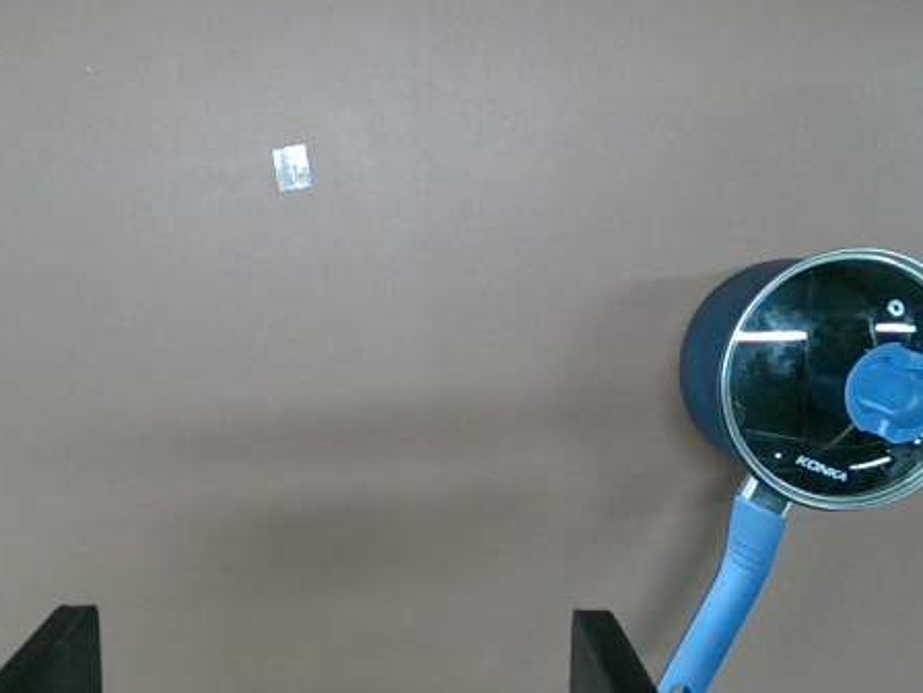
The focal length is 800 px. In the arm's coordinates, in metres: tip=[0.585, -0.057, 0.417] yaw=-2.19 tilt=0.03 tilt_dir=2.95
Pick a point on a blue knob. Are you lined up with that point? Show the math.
Blue knob: pixel (899, 390)
Spot straight below the gripper: (369, 341)
Offset right in the picture: about 0.321 m
Offset up in the picture: about -0.021 m
Picture right, in the arm's axes = (cos(yaw), sin(yaw)) = (cos(-2.19), sin(-2.19)) = (-0.580, -0.814)
Picture up, in the arm's axes = (-sin(yaw), cos(yaw)) = (0.814, -0.580)
Move = offset right * picture right + offset up * picture up = 0.321 * (-0.580, -0.814) + (-0.021) * (0.814, -0.580) = (-0.203, -0.249) m
Target = tip + move = (0.585, -0.057) + (-0.203, -0.249) = (0.382, -0.306) m
Length of the move = sqrt((-0.203)^2 + (-0.249)^2) = 0.321 m
Lined up (within 0.02 m)? 0.321 >= 0.02, so no
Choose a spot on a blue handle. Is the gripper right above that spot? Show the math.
Blue handle: pixel (757, 524)
Spot straight below the gripper: (369, 341)
Offset right in the picture: about 0.255 m
Offset up in the picture: about -0.117 m
Picture right, in the arm's axes = (cos(yaw), sin(yaw)) = (cos(-2.19), sin(-2.19)) = (-0.580, -0.814)
Picture up, in the arm's axes = (-sin(yaw), cos(yaw)) = (0.814, -0.580)
Move = offset right * picture right + offset up * picture up = 0.255 * (-0.580, -0.814) + (-0.117) * (0.814, -0.580) = (-0.243, -0.140) m
Target = tip + move = (0.585, -0.057) + (-0.243, -0.140) = (0.342, -0.197) m
Length of the move = sqrt((-0.243)^2 + (-0.140)^2) = 0.280 m
Lined up (within 0.02 m)? 0.280 >= 0.02, so no
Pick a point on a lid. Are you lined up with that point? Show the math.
Lid: pixel (851, 380)
Spot straight below the gripper: (369, 341)
Offset right in the picture: about 0.292 m
Offset up in the picture: about -0.014 m
Picture right, in the arm's axes = (cos(yaw), sin(yaw)) = (cos(-2.19), sin(-2.19)) = (-0.580, -0.814)
Picture up, in the arm's axes = (-sin(yaw), cos(yaw)) = (0.814, -0.580)
Move = offset right * picture right + offset up * picture up = 0.292 * (-0.580, -0.814) + (-0.014) * (0.814, -0.580) = (-0.181, -0.230) m
Target = tip + move = (0.585, -0.057) + (-0.181, -0.230) = (0.404, -0.287) m
Length of the move = sqrt((-0.181)^2 + (-0.230)^2) = 0.293 m
Lined up (within 0.02 m)? 0.293 >= 0.02, so no
